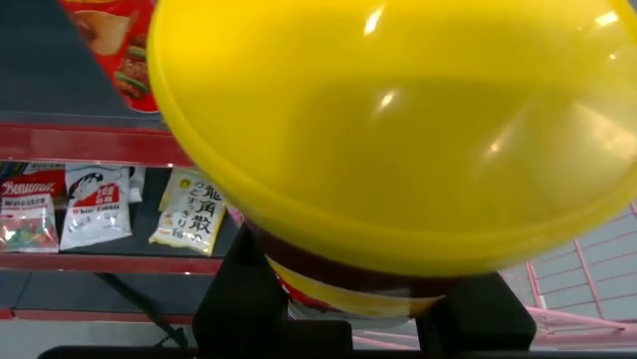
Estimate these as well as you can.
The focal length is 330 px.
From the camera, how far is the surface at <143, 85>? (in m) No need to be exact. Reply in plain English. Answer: The z-distance from the camera to the surface at <143, 85> is 0.28 meters.
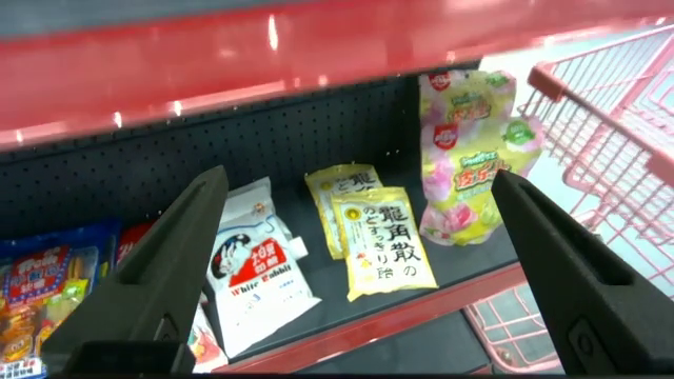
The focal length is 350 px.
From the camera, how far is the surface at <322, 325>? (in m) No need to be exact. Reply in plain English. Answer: The z-distance from the camera to the surface at <322, 325> is 0.48 meters.
